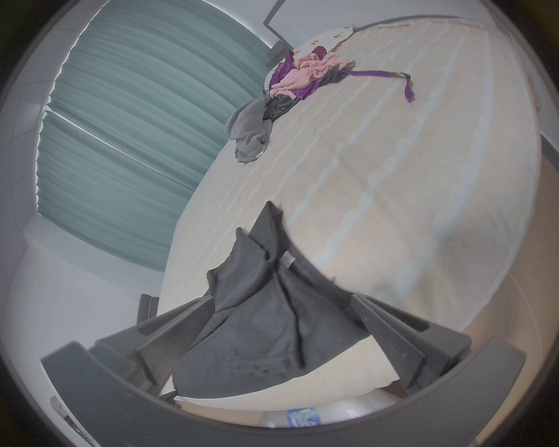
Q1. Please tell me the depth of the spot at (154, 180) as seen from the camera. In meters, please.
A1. 1.35 meters

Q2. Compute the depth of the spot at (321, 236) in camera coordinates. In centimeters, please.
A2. 17 centimeters

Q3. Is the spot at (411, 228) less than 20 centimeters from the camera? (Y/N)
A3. Y

